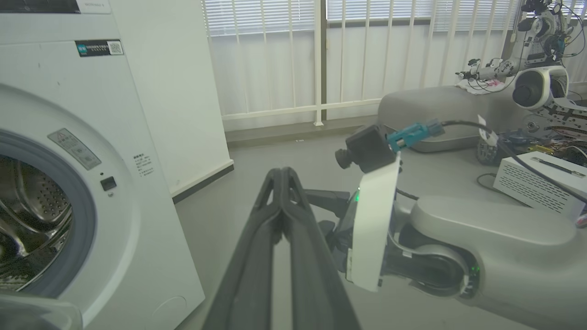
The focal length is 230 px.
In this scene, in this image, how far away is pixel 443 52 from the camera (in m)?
1.821

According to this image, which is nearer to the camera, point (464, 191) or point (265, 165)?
point (464, 191)

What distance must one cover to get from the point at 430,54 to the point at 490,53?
20.65 inches

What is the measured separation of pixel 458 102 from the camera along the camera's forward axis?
49.34 inches

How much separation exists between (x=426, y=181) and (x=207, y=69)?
1.321m

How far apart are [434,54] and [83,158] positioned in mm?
2286

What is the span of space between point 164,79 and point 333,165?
3.401ft

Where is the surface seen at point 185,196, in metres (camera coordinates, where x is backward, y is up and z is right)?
(-1.222, -0.206, -0.571)

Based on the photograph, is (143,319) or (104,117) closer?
(104,117)

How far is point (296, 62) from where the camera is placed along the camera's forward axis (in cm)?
183.4

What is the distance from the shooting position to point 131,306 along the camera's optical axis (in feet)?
1.576

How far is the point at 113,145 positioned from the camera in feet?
1.307

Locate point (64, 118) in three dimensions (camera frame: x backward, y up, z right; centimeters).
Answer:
(-34.5, 6.5, -36.1)

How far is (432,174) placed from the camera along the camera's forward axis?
1.259m

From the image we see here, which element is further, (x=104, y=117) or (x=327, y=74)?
(x=327, y=74)

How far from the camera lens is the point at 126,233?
462 millimetres

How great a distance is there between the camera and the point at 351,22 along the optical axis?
169.1cm
